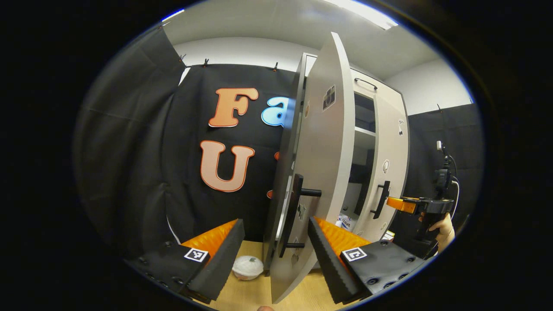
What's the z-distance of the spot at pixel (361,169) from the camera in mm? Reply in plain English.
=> Roughly 710 millimetres.
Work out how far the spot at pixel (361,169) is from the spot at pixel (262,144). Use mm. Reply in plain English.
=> Just about 610 millimetres.
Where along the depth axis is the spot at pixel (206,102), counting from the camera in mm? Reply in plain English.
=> 734 millimetres, roughly.
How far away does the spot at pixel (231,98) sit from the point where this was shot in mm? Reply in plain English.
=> Maybe 742 millimetres.
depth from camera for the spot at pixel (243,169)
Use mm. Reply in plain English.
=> Estimated at 744 millimetres.
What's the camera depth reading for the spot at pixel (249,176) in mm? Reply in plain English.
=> Its depth is about 763 millimetres.
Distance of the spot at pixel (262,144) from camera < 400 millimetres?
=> no
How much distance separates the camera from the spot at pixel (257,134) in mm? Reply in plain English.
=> It's 755 millimetres away.
